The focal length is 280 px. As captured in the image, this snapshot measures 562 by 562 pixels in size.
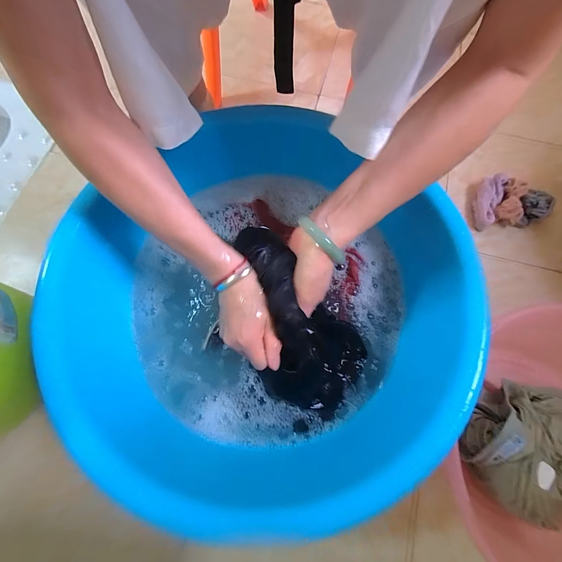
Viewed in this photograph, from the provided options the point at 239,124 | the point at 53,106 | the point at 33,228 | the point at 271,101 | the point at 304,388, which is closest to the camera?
the point at 53,106

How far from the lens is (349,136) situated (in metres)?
0.28

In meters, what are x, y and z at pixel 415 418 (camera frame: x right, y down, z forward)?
(0.146, 0.150, 0.303)

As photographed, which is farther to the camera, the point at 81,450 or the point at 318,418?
the point at 318,418

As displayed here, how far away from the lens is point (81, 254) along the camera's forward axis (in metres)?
0.34

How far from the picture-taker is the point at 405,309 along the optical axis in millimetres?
412

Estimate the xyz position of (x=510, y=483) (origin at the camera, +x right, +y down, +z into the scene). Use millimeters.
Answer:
(289, 255, 351)

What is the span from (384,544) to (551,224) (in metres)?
0.63

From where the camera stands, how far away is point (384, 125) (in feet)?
0.85

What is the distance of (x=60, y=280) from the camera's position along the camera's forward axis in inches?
12.17

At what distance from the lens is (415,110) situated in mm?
275

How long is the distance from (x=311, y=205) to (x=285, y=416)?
323 millimetres

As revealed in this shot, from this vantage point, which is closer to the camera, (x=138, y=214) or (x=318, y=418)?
(x=138, y=214)

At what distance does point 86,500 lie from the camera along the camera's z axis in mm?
400

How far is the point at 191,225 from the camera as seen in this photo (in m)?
0.30

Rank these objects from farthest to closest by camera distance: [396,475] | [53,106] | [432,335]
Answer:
[432,335], [396,475], [53,106]

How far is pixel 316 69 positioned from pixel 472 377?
0.69 m

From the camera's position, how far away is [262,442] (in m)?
0.37

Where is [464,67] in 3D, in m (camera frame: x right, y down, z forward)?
(0.160, -0.187, 0.243)

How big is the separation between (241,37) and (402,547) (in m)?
1.00

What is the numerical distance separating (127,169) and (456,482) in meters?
0.46

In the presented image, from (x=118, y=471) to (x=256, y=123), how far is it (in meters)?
0.50

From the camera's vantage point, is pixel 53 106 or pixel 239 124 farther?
pixel 239 124
